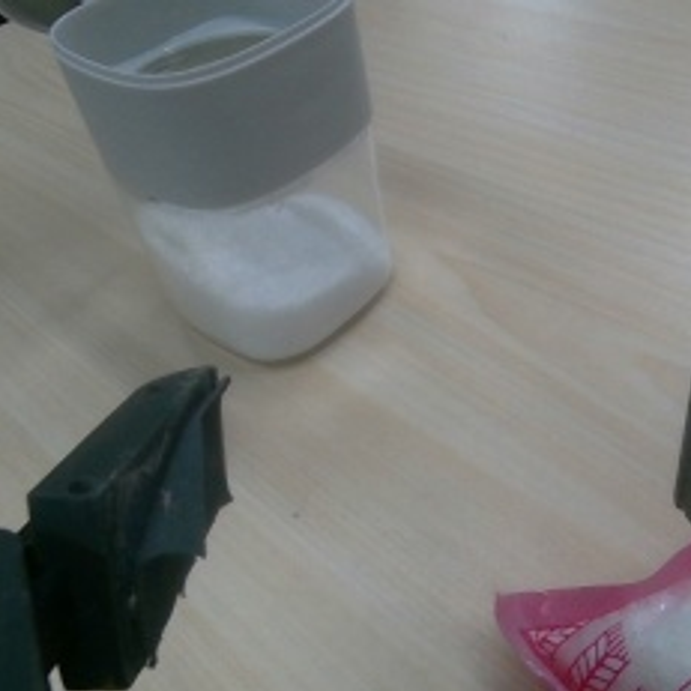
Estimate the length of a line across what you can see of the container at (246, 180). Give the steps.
Actual span ≈ 7.5 cm
Edges: (122, 189), (371, 153)
Span in the image = sqrt((371 - 122)^2 + (189 - 153)^2) = 252 px
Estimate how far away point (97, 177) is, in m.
0.33
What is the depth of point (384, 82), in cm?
36.0
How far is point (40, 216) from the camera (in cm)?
30.8
